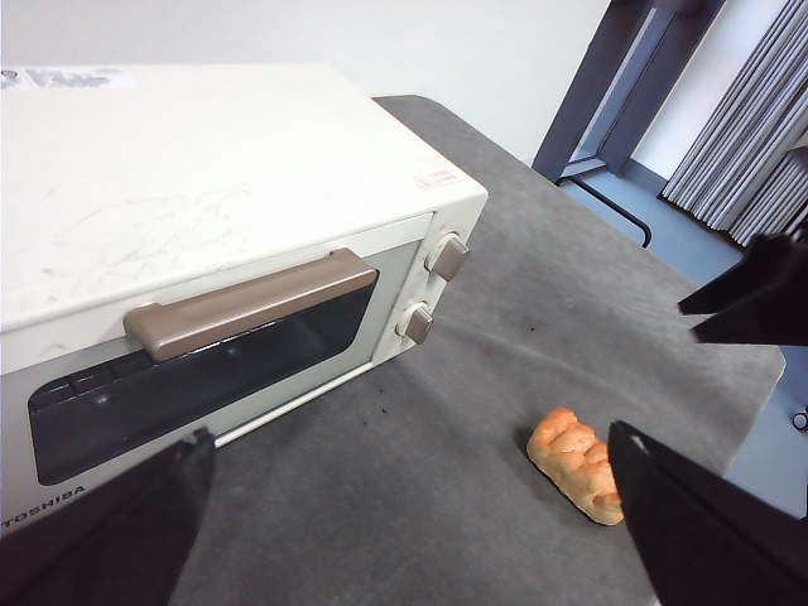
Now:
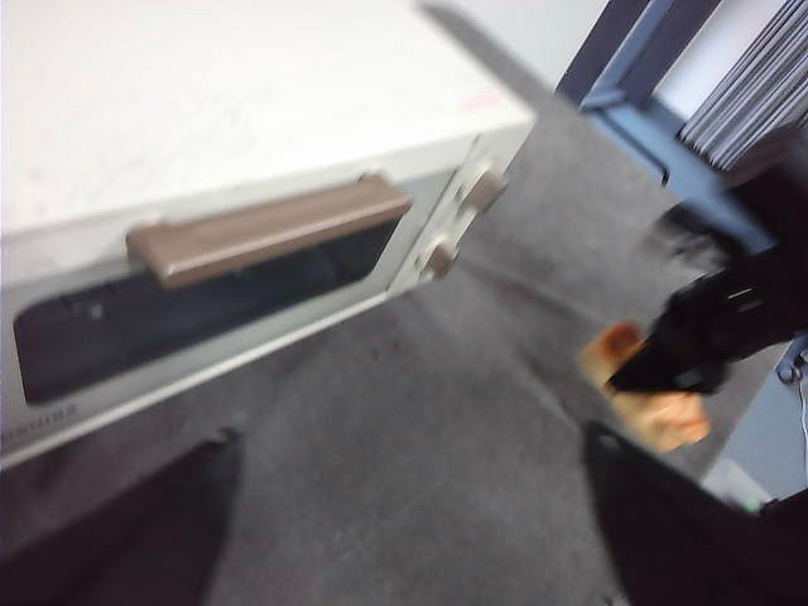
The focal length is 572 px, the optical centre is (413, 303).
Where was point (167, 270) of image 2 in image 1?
[157, 344]
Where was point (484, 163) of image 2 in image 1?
[444, 235]
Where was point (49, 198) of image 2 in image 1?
[57, 292]
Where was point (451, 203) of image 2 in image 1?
[420, 273]
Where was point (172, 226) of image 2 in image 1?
[163, 307]
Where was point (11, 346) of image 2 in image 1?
[23, 424]
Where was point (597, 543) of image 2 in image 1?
[596, 593]
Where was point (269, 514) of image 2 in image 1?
[266, 582]
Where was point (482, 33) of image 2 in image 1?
[454, 121]
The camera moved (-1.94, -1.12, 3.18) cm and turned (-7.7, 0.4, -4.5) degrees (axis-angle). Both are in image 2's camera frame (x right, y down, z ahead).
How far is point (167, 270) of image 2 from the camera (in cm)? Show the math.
Match in image 1: (157, 344)
Lens distortion: small
With the camera's turn undone = (157, 344) rotated by (7.7, -0.4, 4.5) degrees = (152, 247)
Disparity in y = 247 - 270 = -23 px
Pixels from centre = 247 - 303 = -56 px
Depth = (focal length * move down - pixels from centre * move ahead) / disparity = (572 * (-1.12) - (-56) * 3.18) / (-23) = (-640.64 - (-178.08)) / (-23) = -462.56 / (-23) = 20.1 cm
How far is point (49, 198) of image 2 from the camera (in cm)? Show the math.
Match in image 1: (57, 292)
Lens distortion: small
With the camera's turn undone = (57, 292) rotated by (7.7, -0.4, 4.5) degrees = (51, 185)
Disparity in y = 185 - 198 = -13 px
Pixels from centre = 185 - 303 = -118 px
Depth = (focal length * move down - pixels from centre * move ahead) / disparity = (572 * (-1.12) - (-118) * 3.18) / (-13) = (-640.64 - (-375.24)) / (-13) = -265.4 / (-13) = 20.4 cm
